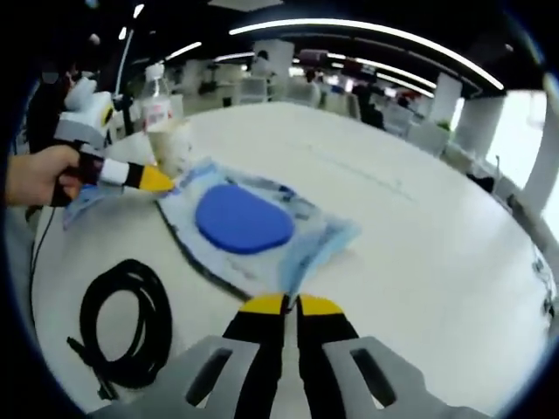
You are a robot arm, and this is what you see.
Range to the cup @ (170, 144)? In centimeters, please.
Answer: 18.5cm.
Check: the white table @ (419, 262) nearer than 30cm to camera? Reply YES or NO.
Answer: YES.
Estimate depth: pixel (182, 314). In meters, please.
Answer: 0.105m.
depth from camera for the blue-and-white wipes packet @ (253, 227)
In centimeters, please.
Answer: 16.6cm.
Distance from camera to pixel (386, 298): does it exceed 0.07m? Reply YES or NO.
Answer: YES.
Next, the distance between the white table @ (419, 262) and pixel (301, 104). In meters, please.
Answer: 2.786m.
